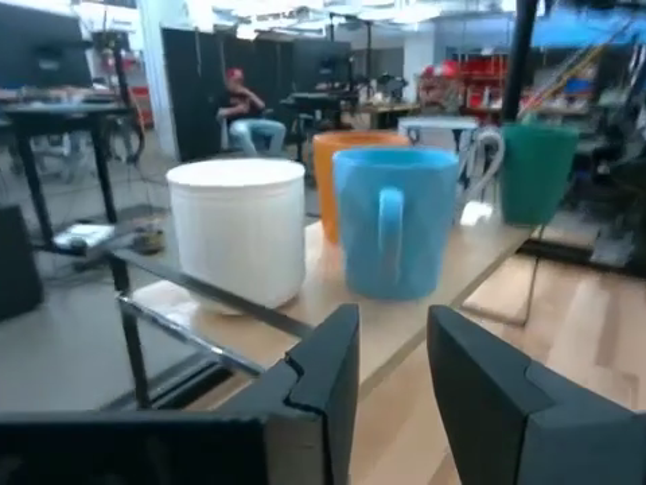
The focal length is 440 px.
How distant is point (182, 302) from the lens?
1.031ft

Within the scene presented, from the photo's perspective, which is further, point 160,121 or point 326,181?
point 160,121

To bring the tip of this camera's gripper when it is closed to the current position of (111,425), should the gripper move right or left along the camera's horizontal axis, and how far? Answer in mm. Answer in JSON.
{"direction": "left", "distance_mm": 35}

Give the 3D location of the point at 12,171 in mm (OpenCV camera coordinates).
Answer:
(-2172, -495, 3205)

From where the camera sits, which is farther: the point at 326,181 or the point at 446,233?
the point at 326,181

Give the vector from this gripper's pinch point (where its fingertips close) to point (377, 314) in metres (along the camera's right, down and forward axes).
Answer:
(0.019, 0.029, 0.188)

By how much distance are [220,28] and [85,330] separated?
265.6 centimetres

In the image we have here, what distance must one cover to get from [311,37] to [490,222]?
3.602m

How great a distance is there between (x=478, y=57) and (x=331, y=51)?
4.167 ft

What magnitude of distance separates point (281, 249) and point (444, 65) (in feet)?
13.359

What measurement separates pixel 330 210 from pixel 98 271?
2614mm

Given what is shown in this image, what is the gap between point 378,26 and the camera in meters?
3.901

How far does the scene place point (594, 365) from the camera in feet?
1.453

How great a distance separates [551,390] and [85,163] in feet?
13.515

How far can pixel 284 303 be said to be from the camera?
1.044 ft

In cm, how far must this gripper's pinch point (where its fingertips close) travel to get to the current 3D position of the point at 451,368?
2.5

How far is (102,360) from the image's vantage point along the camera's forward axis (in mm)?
1836

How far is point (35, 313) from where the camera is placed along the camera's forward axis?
2228 millimetres

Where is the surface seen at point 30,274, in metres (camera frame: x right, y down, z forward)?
(-1.450, 0.158, 2.258)

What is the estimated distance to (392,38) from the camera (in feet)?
12.938

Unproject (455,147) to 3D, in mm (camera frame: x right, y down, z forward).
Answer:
(131, -94, 423)

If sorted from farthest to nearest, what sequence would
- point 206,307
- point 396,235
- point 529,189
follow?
point 529,189
point 206,307
point 396,235

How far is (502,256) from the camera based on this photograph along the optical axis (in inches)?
15.48

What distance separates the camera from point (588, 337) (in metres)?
0.495

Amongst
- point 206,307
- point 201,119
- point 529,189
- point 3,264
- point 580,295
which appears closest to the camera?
point 206,307

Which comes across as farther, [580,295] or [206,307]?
[580,295]

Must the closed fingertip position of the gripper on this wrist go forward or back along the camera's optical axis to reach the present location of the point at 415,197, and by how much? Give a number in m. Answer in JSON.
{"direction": "forward", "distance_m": 0.161}
